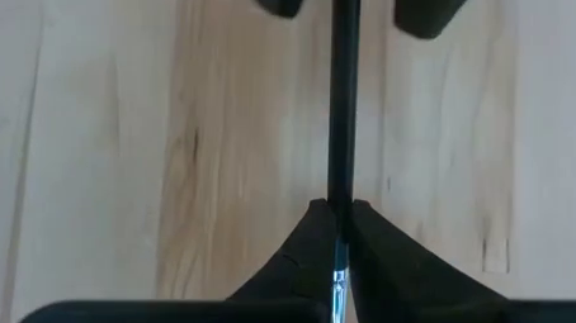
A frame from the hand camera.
[request] Which is more close to camera, the surface at (571, 175) or the surface at (353, 4)?
[reply] surface at (353, 4)
[request] In three-dimensional space, how far apart are the surface at (253, 28) and the surface at (215, 62), in centimetres?
[reply] 1.9
[request] Distance of the surface at (57, 91) from the lens, in centimetres?
[reply] 14.0
[request] How far from the camera would you say the surface at (253, 28) is, in centimetres?
[reply] 14.8
[request] Can you measure the surface at (298, 215) to the surface at (107, 90), in centimetres?
[reply] 7.9
[request] What's the distance from my viewpoint to the surface at (298, 215), in centimetres?
[reply] 14.9
[request] Estimate depth: the surface at (107, 90). Answer in centimetres.
[reply] 14.2
[request] What is the distance between the surface at (353, 4) and the surface at (57, 91), measured point to point, in centimetres?
[reply] 10.8
